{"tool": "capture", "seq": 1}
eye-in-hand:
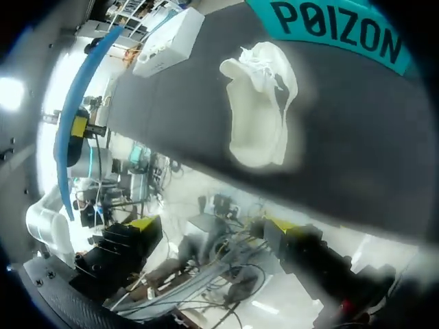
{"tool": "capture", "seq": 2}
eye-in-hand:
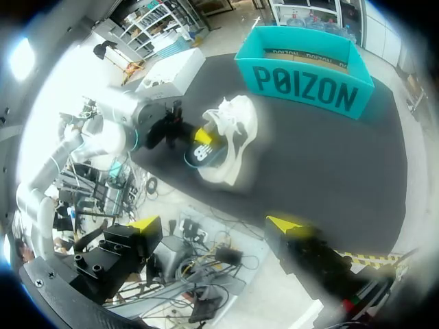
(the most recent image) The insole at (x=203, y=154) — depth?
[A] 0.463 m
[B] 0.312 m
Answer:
[B] 0.312 m
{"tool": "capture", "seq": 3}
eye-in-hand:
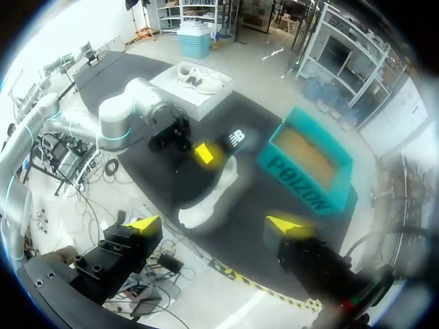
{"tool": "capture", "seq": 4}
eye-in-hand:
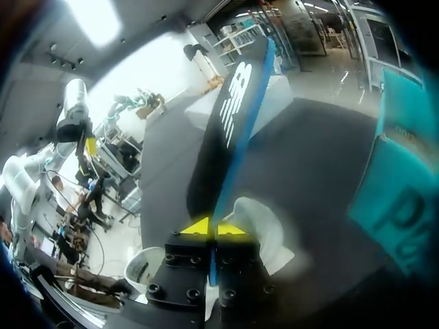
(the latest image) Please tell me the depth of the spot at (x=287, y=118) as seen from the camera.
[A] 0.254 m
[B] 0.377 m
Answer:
[B] 0.377 m
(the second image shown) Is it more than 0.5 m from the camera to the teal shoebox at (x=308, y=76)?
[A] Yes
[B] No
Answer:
[B] No
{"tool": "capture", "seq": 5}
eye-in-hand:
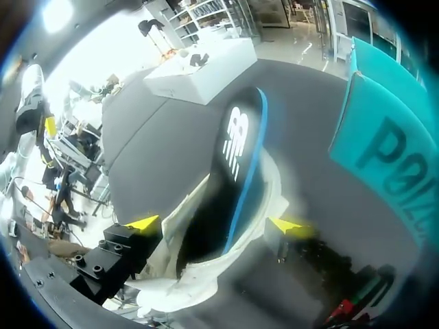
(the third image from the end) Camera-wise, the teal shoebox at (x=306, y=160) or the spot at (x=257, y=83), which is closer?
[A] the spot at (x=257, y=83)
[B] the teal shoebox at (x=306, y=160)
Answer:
[B] the teal shoebox at (x=306, y=160)
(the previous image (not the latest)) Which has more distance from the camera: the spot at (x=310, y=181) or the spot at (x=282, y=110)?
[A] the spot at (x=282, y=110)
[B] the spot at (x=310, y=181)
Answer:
[A] the spot at (x=282, y=110)
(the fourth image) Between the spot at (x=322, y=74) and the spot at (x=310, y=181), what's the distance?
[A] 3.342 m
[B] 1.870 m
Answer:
[A] 3.342 m
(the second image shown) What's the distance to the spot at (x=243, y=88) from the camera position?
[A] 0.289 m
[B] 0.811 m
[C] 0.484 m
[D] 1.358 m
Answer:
[C] 0.484 m
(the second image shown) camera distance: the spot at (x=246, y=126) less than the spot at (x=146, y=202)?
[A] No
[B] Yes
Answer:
[B] Yes
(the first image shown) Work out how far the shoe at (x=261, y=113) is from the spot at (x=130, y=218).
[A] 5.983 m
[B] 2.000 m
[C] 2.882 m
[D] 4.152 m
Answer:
[C] 2.882 m
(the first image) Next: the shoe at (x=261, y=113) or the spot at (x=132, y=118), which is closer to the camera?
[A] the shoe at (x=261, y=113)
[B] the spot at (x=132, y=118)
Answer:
[A] the shoe at (x=261, y=113)
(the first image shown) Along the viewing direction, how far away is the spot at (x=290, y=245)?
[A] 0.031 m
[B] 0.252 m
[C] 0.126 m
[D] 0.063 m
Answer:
[D] 0.063 m
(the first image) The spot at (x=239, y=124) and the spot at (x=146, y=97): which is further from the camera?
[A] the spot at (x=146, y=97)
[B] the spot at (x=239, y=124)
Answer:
[A] the spot at (x=146, y=97)
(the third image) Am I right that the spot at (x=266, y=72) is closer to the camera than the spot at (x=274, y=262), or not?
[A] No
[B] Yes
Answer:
[A] No
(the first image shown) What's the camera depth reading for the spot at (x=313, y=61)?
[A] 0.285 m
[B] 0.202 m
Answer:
[B] 0.202 m
